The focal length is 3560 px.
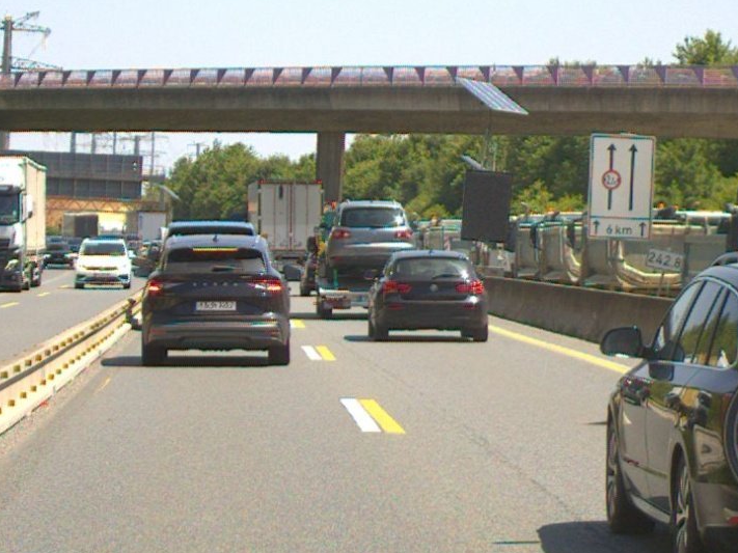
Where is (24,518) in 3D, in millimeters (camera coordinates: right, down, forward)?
(-1837, 1279, 18908)

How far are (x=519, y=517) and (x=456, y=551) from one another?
7.14 feet

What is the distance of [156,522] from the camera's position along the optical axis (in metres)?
18.7

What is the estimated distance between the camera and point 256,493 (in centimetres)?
2084

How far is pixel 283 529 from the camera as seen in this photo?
1841 cm

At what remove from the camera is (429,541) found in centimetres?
1774

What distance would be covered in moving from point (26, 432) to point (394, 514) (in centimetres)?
723

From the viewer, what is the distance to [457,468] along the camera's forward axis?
77.1 feet

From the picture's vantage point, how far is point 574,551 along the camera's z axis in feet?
56.3

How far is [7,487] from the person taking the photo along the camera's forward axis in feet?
69.8

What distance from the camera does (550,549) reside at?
57.0 ft

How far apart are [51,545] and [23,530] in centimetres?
88

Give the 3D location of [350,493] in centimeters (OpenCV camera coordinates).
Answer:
(-11, 126, 2088)

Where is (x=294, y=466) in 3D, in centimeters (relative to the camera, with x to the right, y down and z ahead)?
(-49, 125, 2357)

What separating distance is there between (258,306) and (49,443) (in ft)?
54.4

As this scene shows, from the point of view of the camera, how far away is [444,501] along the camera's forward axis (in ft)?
67.1
